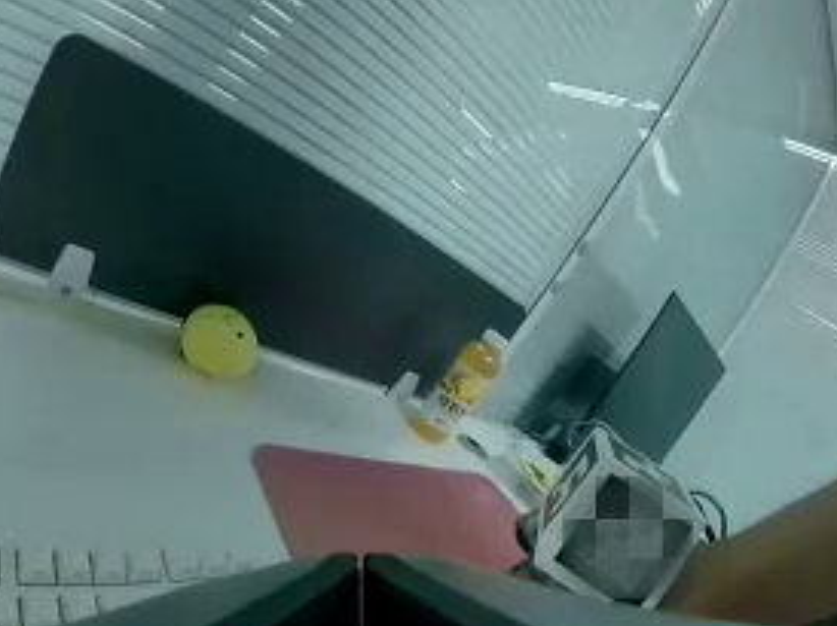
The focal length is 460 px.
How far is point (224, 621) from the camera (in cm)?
7.2
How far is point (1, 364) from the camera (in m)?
0.31
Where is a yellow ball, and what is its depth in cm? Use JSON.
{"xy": [218, 343], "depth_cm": 47.5}
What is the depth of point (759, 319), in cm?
142.7
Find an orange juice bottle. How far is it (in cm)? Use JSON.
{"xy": [462, 386], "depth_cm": 67.0}
